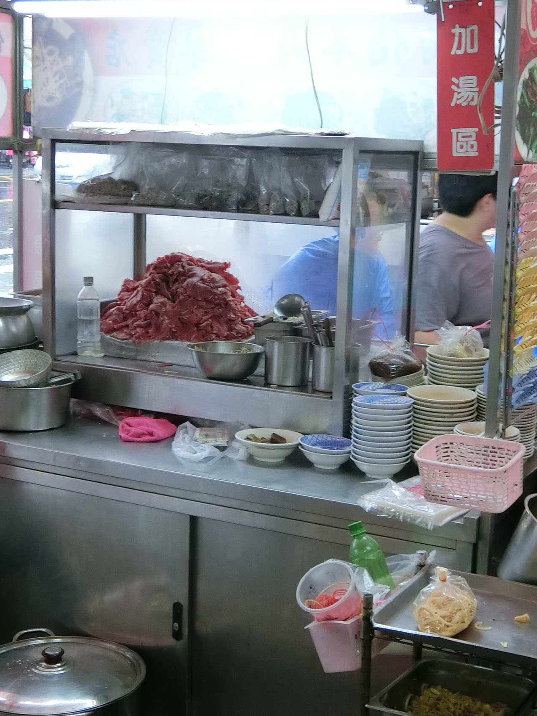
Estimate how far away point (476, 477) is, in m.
2.483
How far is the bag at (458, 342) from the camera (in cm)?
317.0
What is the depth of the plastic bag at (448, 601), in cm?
225.0
